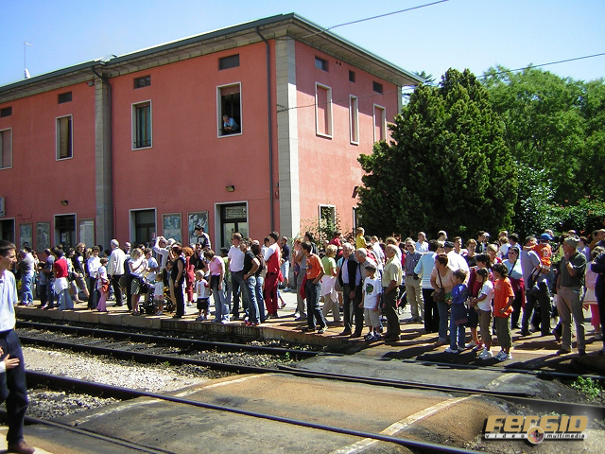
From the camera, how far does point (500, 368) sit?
8.98m

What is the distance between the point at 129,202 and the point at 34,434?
1926 cm

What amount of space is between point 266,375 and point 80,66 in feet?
69.1

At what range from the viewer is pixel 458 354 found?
32.3 ft

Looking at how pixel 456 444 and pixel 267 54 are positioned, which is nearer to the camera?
pixel 456 444

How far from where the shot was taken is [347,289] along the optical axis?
451 inches

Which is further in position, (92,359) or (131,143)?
(131,143)

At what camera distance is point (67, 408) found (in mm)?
8086

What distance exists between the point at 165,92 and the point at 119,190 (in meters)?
4.71

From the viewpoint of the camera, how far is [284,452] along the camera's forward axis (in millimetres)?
5625

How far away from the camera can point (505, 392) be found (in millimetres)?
7574

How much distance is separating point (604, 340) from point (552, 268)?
15.8 ft

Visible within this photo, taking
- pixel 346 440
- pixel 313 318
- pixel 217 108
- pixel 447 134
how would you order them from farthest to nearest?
pixel 217 108
pixel 447 134
pixel 313 318
pixel 346 440

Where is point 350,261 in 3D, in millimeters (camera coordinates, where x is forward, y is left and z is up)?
(11289, -893, -646)

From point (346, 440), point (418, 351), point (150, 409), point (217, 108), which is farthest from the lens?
point (217, 108)

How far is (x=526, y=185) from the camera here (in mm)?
22391

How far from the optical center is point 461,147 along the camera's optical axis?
18.8 metres

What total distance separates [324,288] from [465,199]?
7.98m

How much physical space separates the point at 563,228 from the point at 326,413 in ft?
81.4

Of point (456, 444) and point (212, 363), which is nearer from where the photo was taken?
point (456, 444)

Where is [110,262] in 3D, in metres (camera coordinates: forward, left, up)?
(16.94, 5.40, -1.00)

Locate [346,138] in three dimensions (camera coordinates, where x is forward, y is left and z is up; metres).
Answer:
(24.16, -1.76, 3.54)

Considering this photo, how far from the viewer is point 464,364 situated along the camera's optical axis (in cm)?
938
